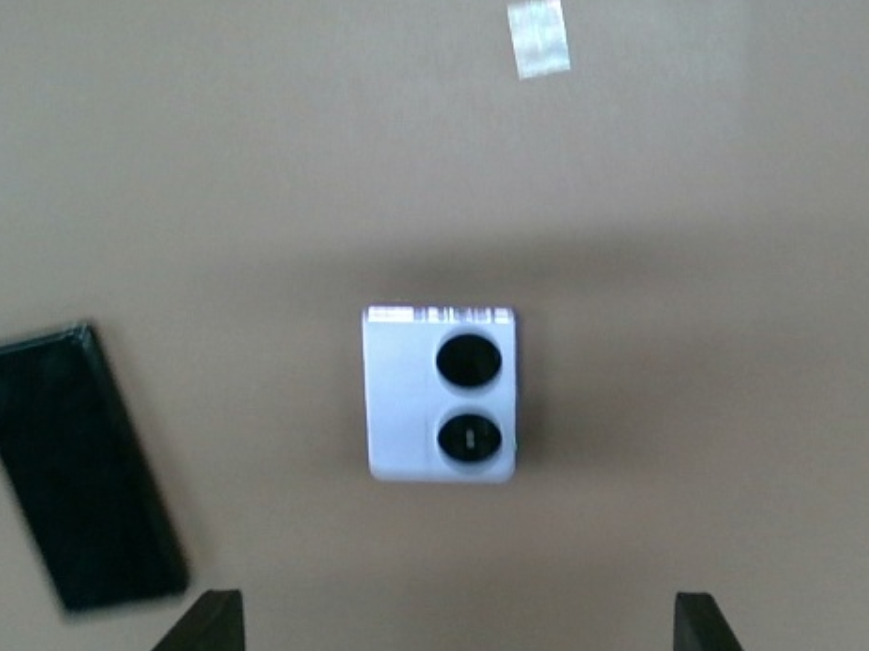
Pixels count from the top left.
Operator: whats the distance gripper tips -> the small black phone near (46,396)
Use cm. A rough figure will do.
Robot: 30 cm.
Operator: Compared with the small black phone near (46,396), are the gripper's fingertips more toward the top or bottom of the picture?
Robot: Bottom.
